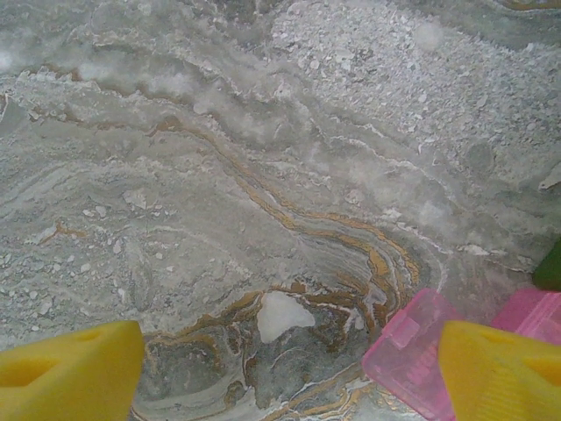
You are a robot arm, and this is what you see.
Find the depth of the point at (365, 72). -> The depth is 141 mm.
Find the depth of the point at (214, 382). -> The depth is 130 mm.
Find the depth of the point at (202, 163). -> The depth is 142 mm.
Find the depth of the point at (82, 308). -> The depth is 138 mm.
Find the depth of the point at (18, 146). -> The depth is 150 mm.
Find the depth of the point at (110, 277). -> The depth is 139 mm.
